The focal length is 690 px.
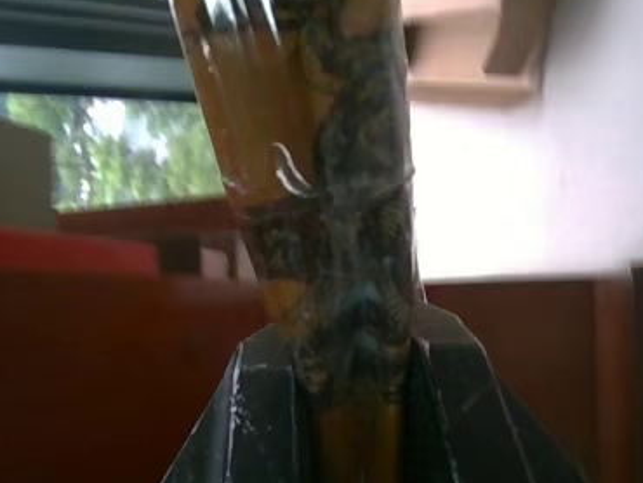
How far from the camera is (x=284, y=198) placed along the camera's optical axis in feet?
0.23

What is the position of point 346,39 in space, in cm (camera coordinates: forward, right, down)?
(6.8, 0.2, -1.9)

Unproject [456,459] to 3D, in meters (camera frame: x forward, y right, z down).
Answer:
(0.062, 0.012, 0.020)

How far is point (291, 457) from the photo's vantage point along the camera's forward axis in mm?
61

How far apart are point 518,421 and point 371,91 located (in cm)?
3.6

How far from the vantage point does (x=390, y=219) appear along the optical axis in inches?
2.78

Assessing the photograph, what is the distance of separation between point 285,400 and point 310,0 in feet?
0.13

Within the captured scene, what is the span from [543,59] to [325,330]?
15.43 inches

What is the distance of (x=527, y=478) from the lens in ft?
0.20

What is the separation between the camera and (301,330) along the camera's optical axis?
70 millimetres

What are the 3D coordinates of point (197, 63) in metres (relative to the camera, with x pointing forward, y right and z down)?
(0.069, -0.012, -0.018)

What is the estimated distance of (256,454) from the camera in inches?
2.42

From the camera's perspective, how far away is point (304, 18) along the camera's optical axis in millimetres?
67

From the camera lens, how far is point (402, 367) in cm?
7.3

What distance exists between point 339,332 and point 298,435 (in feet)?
0.04

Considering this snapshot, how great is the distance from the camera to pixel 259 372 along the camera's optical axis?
7.0 cm
